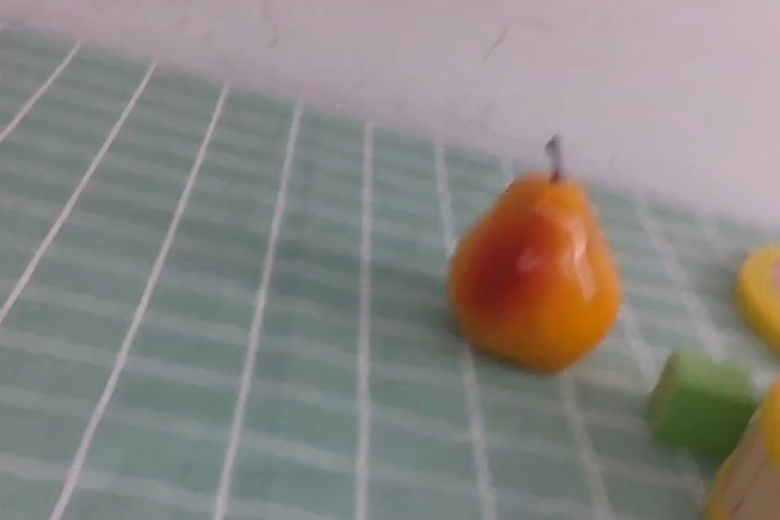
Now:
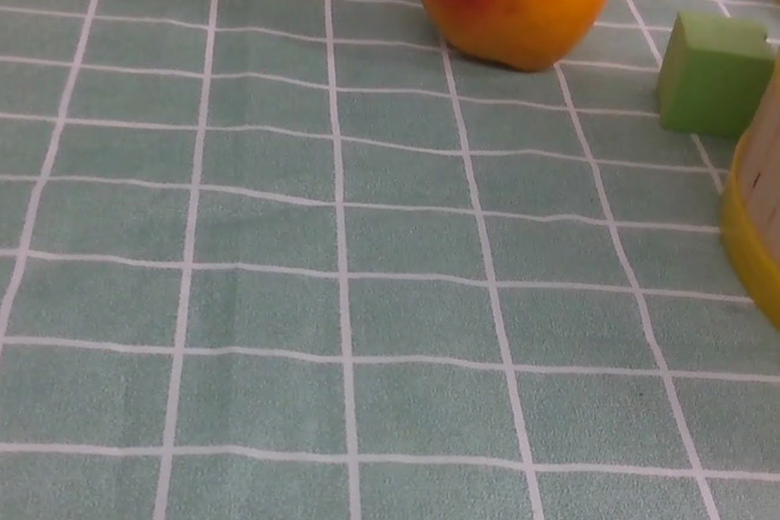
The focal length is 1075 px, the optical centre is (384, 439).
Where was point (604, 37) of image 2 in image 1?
[602, 357]
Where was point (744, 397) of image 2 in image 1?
out of view
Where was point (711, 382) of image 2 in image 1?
out of view
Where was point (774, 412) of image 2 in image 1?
out of view
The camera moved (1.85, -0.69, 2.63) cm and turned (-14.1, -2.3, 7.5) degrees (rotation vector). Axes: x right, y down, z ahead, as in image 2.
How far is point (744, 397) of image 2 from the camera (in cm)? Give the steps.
Same point in image 1: out of view, so can't triangulate
Estimated depth ≈ 33.2 cm
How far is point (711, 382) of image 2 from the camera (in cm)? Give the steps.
Same point in image 1: out of view, so can't triangulate
Estimated depth ≈ 33.4 cm
